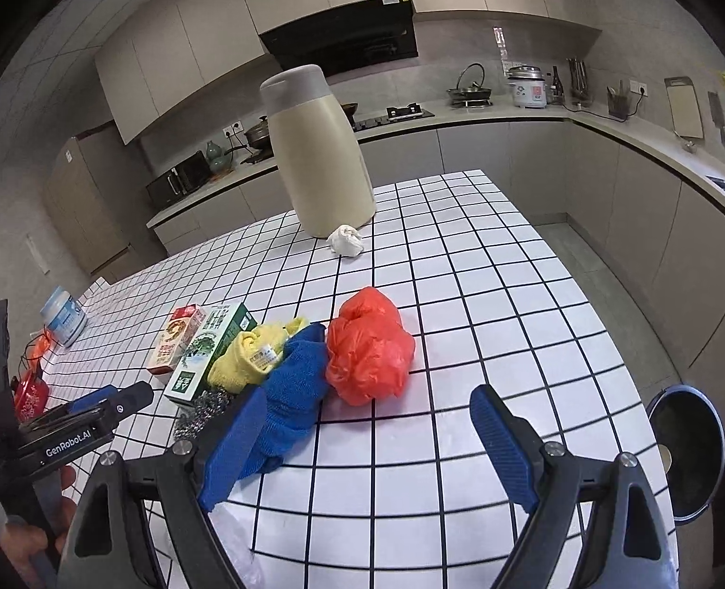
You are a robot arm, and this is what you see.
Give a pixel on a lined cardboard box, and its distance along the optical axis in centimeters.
No lined cardboard box in this image.
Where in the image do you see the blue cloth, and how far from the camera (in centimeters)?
x=293, y=389, 20 cm
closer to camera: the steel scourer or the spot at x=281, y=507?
spot at x=281, y=507
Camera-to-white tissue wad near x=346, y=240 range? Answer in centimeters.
37
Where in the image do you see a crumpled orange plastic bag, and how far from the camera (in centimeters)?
x=368, y=349, 20 cm
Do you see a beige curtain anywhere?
Nope.
